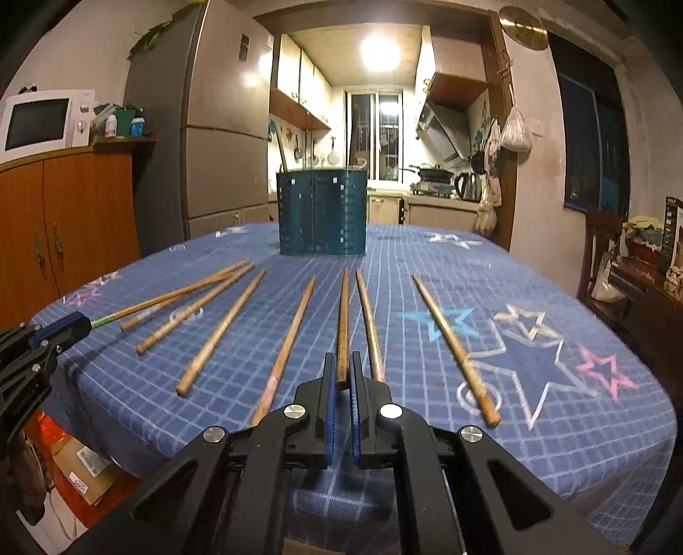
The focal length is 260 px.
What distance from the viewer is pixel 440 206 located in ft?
4.847

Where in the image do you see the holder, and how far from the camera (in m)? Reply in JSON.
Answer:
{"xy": [322, 211], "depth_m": 0.388}

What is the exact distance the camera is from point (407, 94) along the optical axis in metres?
2.716

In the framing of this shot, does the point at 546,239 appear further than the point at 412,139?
No

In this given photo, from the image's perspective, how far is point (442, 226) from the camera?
59.86 inches

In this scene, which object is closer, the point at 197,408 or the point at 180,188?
the point at 197,408

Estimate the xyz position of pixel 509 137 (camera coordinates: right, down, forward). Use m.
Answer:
(0.854, -0.773, 0.948)

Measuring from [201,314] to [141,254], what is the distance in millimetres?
1086

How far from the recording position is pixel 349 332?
0.203 meters

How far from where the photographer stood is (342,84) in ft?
8.967

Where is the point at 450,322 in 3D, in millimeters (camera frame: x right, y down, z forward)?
(96, 27, 214)

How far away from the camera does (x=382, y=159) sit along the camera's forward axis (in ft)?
10.631

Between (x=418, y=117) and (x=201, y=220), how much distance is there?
100.88 inches

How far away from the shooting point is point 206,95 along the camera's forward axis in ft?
2.272

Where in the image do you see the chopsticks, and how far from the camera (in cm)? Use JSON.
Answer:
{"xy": [222, 331], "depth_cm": 19.5}

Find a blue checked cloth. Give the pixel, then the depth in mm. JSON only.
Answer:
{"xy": [533, 427], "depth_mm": 99}

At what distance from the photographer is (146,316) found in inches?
8.50

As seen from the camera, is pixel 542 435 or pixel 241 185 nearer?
pixel 542 435

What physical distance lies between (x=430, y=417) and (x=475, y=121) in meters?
2.226

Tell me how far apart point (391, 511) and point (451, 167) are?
9.113 ft
